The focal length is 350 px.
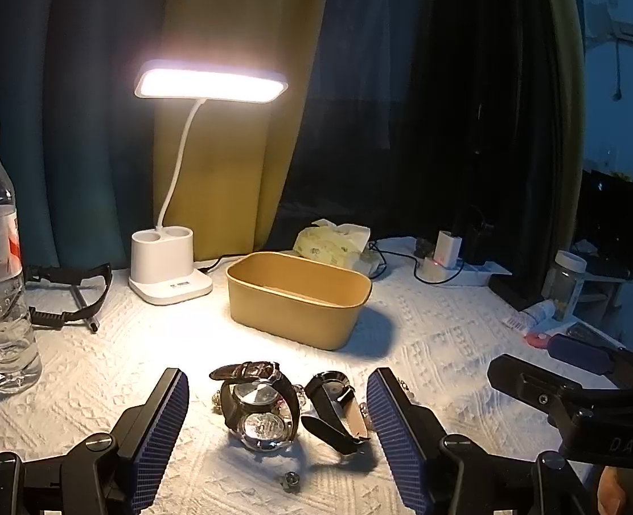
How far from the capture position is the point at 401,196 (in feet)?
3.164

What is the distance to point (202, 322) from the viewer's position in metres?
0.382

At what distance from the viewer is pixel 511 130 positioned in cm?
99.5

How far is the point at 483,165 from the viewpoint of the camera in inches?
42.04

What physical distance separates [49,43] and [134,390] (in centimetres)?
44.3

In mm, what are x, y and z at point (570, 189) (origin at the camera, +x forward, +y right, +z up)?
(866, 794, 222)

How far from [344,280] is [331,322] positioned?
0.106 m

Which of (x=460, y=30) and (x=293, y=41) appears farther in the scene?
(x=460, y=30)

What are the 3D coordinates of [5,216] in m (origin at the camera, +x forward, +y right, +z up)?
(0.175, -0.217, 0.034)

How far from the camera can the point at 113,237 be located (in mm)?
454

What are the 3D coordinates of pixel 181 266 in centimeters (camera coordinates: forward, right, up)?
(45.5, -18.4, -1.1)

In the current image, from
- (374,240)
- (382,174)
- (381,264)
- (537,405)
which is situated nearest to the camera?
(537,405)

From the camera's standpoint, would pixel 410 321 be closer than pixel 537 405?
No

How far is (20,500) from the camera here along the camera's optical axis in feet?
0.133

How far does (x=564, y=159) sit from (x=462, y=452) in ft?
3.758

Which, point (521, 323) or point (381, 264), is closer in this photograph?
point (521, 323)

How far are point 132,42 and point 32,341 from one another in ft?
1.327

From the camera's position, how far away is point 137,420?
78mm

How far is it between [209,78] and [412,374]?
1.153 ft

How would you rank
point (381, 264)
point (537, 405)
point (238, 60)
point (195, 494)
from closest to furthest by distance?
point (537, 405)
point (195, 494)
point (238, 60)
point (381, 264)

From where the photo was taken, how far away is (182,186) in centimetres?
48.9

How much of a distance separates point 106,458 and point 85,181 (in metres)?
0.458

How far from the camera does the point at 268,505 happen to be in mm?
181
